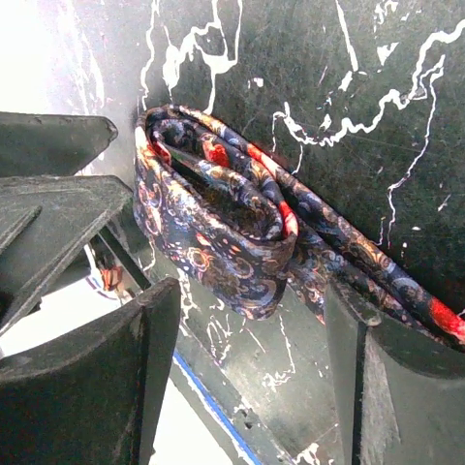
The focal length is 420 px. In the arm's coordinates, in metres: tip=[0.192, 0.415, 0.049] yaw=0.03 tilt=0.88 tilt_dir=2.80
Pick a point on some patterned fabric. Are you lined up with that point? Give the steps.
Patterned fabric: pixel (238, 223)
Going straight down, the gripper lands at: (249, 286)
Gap right in the image ≈ -0.009 m
Gap up in the image ≈ 0.020 m
Image right, in the arm's axes = (cos(yaw), sin(yaw)) = (cos(0.03), sin(0.03)) = (1.000, 0.030)
Image up, in the arm's axes = (-sin(yaw), cos(yaw)) = (-0.030, 1.000)
Move = gap right * image right + gap up * image up = -0.009 * (1.000, 0.030) + 0.020 * (-0.030, 1.000) = (-0.010, 0.020) m
Target = tip + move = (0.192, 0.415) + (-0.010, 0.020) = (0.182, 0.435) m
Distance to move = sqrt((-0.010)^2 + 0.020^2) = 0.022 m
Lined up (within 0.02 m)? 0.022 >= 0.02, so no
